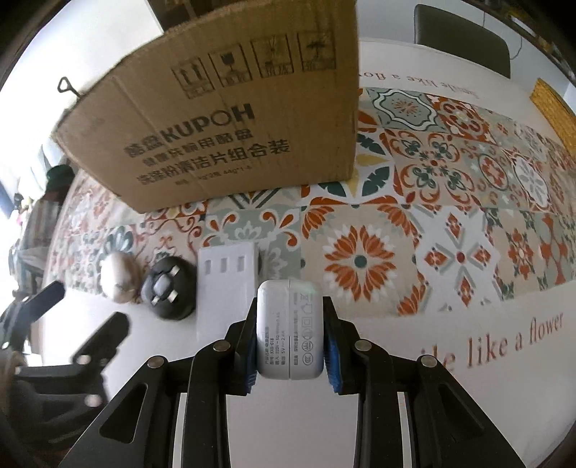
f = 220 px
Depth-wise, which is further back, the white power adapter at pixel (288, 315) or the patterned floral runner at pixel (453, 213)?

patterned floral runner

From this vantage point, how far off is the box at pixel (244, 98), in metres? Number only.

0.101

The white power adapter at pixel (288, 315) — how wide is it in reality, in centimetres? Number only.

2.7

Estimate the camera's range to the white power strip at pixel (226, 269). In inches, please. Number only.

6.2

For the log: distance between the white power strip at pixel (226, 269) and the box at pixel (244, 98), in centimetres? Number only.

11.5

